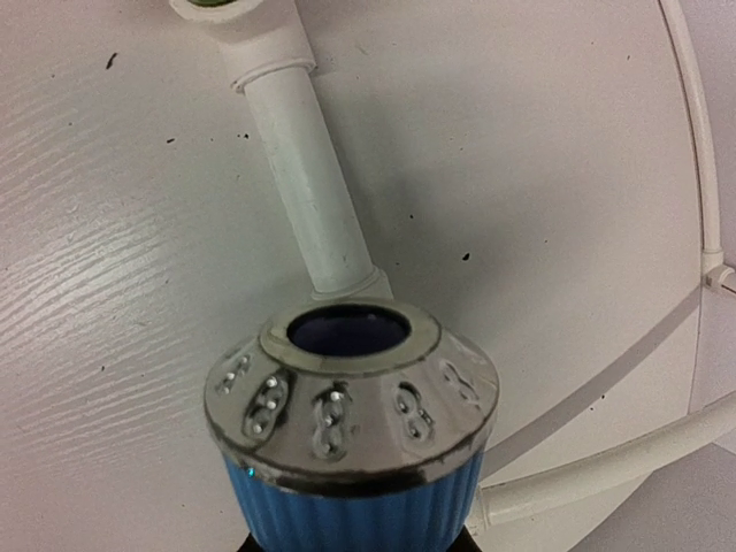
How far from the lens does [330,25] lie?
6.13 inches

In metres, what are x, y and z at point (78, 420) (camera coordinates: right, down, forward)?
(-0.132, 0.068, 0.146)

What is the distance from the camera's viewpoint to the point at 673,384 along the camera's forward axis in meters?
0.329

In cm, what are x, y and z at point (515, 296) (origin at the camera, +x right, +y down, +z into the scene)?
(9.0, 1.1, 21.7)

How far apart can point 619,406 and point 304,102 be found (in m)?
0.344

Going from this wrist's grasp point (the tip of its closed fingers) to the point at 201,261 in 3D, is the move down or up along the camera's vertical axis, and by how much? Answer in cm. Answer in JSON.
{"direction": "up", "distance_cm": 5.8}

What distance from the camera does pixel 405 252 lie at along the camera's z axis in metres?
0.188

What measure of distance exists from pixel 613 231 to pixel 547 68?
123 millimetres

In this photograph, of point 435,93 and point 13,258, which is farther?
point 435,93

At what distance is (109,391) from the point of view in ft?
0.494

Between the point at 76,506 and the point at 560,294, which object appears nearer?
the point at 76,506

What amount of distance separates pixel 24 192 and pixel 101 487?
14.7cm

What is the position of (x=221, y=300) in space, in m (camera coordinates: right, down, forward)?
(-0.059, 0.010, 0.162)

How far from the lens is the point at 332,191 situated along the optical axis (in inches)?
5.69

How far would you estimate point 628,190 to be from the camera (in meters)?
0.243

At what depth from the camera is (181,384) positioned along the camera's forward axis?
162mm

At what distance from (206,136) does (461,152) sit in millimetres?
122

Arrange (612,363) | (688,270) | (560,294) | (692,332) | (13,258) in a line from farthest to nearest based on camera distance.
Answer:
1. (692,332)
2. (688,270)
3. (612,363)
4. (560,294)
5. (13,258)

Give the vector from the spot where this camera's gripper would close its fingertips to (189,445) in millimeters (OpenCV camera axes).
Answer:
(-84, 30, 73)

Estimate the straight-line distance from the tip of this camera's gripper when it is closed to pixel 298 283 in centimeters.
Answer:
9.7

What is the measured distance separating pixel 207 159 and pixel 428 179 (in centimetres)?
10.2

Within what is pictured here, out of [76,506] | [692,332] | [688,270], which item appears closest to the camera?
[76,506]

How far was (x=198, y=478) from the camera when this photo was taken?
17.1 centimetres

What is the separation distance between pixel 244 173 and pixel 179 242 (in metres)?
0.039

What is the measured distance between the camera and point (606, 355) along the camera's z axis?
0.264 m

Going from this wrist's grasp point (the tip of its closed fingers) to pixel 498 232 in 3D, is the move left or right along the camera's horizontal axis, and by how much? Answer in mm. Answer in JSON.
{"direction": "right", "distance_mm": 73}

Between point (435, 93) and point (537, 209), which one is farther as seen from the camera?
point (537, 209)
